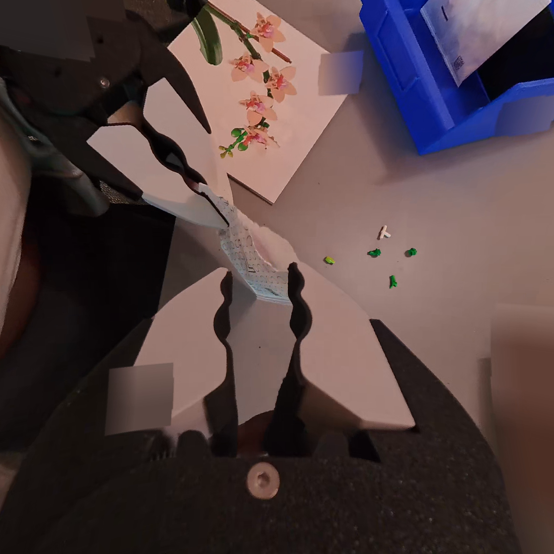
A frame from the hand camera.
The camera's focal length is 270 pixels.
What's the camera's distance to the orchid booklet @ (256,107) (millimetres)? 289
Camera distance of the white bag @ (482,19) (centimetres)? 31.5
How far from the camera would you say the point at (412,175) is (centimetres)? 31.5
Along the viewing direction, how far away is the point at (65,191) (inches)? 11.7
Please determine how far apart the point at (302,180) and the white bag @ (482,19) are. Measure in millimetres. 261
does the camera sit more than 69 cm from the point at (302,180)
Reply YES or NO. NO
